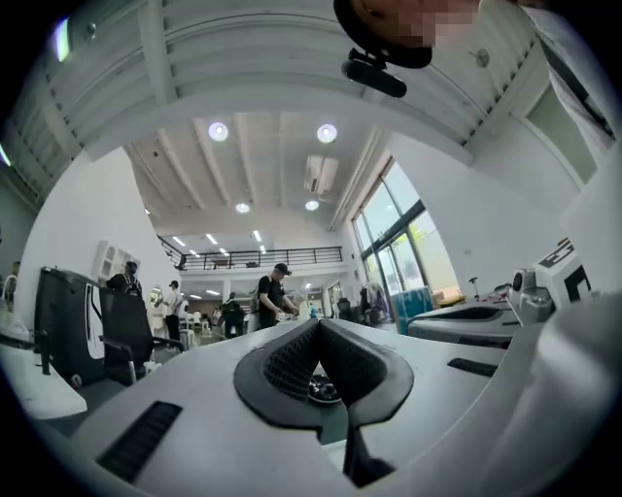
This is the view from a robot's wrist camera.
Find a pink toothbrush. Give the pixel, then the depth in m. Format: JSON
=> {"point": null, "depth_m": null}
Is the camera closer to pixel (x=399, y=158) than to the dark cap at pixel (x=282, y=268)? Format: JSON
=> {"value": false}
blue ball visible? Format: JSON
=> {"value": false}
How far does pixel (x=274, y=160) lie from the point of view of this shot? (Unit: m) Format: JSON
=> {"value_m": 4.63}
